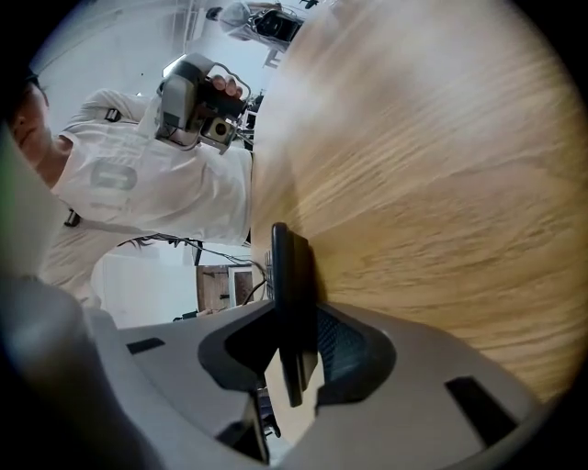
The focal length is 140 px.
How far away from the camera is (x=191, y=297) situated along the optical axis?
2.960 metres

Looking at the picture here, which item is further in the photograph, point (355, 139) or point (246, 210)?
point (246, 210)

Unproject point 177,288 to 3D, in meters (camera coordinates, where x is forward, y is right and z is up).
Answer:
(2.817, -3.120, -1.438)

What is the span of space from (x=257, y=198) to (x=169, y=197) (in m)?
0.286

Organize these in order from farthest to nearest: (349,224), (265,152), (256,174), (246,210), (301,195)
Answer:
1. (246,210)
2. (256,174)
3. (265,152)
4. (301,195)
5. (349,224)

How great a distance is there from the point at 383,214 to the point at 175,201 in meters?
0.514

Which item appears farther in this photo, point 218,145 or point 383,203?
point 218,145

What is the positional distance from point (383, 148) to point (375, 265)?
69 mm

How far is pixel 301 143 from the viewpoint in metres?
0.147

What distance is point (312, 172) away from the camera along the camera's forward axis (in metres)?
0.130

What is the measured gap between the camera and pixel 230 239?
511mm

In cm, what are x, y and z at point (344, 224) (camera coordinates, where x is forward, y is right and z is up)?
(9.6, 3.4, 0.7)

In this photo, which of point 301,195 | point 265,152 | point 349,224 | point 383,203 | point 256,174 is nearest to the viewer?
point 383,203

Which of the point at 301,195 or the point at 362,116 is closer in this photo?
the point at 362,116

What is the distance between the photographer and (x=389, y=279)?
0.217ft

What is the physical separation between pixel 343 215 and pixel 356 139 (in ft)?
0.180

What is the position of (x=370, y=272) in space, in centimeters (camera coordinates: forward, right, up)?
(7.7, 4.4, -2.3)

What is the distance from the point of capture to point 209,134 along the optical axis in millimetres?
144

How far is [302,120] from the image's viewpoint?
0.147m

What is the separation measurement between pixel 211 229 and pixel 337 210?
491mm

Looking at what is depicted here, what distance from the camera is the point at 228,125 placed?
153 millimetres

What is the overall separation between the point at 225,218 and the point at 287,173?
36.4 cm

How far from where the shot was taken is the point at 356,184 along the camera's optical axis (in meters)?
0.085
